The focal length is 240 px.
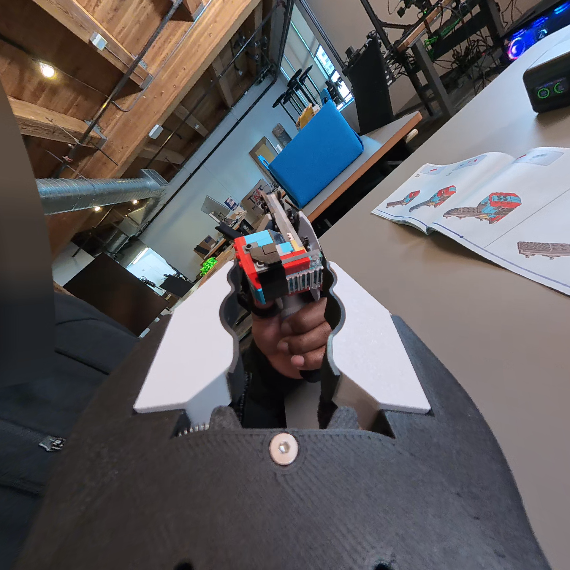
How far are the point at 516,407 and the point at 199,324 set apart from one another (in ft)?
0.647

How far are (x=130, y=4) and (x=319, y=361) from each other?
4.812m

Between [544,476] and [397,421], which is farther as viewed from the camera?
[544,476]

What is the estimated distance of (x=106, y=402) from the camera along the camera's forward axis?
0.202 ft

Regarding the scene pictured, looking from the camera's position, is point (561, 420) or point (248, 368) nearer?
point (561, 420)

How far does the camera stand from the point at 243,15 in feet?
11.849

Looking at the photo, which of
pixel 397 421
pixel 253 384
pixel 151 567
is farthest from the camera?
pixel 253 384

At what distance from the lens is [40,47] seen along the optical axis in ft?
8.139

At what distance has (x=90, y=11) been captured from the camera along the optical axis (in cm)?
264.4

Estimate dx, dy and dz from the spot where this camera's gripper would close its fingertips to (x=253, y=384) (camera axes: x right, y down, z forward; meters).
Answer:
(-0.039, 0.142, 0.154)

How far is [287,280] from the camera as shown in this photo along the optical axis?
145 millimetres

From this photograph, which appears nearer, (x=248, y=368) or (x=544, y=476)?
(x=544, y=476)

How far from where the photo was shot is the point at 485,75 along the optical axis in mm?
2055

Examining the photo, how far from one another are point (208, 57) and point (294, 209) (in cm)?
403.8

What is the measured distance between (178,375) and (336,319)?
0.061 metres

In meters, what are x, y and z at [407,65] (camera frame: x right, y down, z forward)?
(1.073, -1.928, 2.100)

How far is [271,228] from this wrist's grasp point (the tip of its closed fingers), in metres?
0.031

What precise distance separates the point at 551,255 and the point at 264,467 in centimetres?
27.2

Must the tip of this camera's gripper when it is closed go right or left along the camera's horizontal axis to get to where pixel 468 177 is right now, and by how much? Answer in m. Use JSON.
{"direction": "right", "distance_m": 0.242}

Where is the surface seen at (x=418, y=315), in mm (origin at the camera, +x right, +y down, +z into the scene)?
(138, 32, 247)

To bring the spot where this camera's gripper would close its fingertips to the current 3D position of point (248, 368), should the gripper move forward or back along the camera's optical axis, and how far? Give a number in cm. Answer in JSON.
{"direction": "forward", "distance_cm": 16.5}

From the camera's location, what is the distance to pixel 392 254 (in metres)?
0.348

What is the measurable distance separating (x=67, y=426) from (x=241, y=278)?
0.206m

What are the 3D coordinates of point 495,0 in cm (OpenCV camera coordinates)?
(175.6, -237.5, 199.4)

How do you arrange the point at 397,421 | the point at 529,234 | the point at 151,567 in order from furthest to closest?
1. the point at 529,234
2. the point at 397,421
3. the point at 151,567

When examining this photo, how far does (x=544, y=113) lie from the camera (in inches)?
12.61

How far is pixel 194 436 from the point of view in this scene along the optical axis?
0.052m
